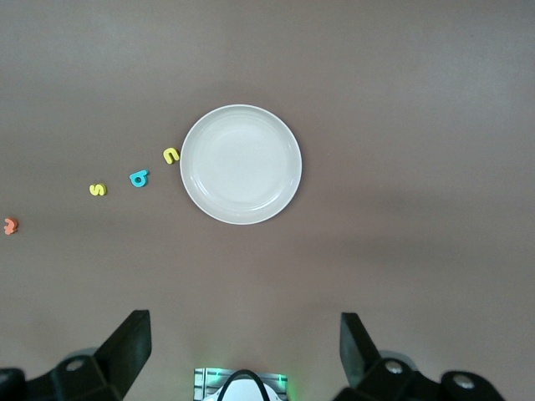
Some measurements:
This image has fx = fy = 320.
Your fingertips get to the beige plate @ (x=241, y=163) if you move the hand 0.034 m left, 0.080 m up and 0.397 m forward.
